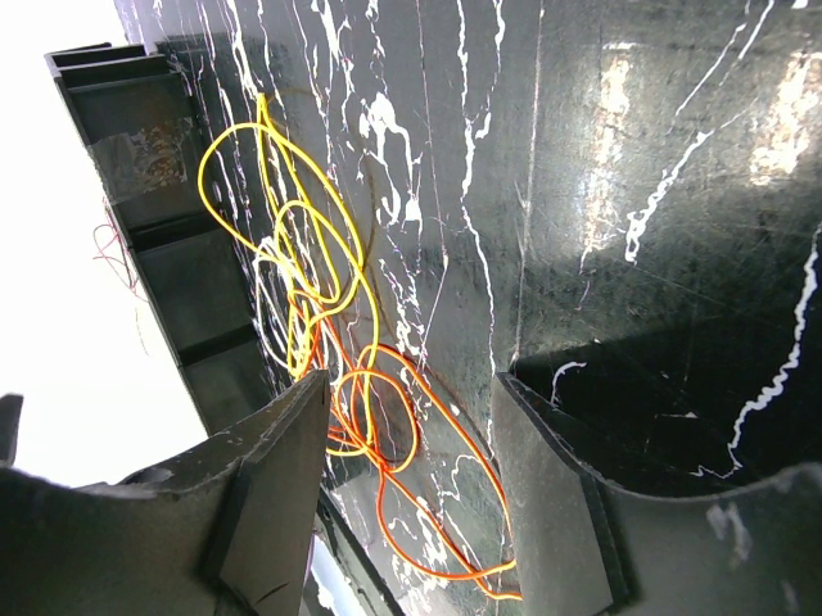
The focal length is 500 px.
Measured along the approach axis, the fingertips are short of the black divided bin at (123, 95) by 10 inches.
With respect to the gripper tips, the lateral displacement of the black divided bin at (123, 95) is 8 inches to the left.
